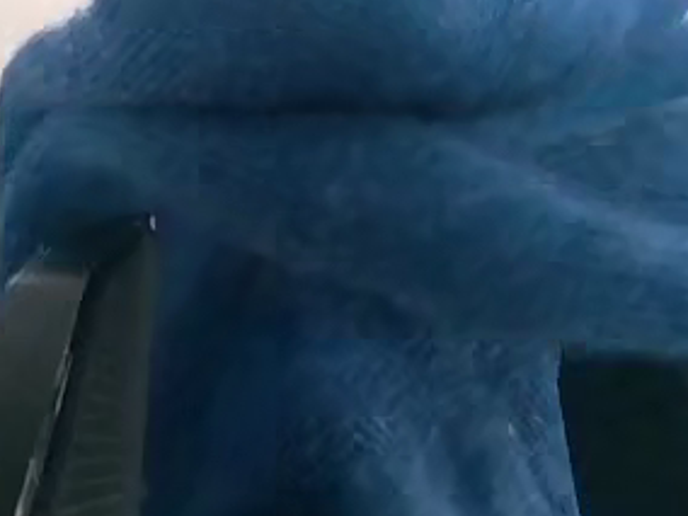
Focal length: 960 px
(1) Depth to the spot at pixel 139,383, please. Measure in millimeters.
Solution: 88
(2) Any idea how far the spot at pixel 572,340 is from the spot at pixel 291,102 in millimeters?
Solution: 27
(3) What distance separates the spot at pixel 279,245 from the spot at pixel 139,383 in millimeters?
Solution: 22
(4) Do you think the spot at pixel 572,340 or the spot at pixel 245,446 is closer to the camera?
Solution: spot at pixel 572,340
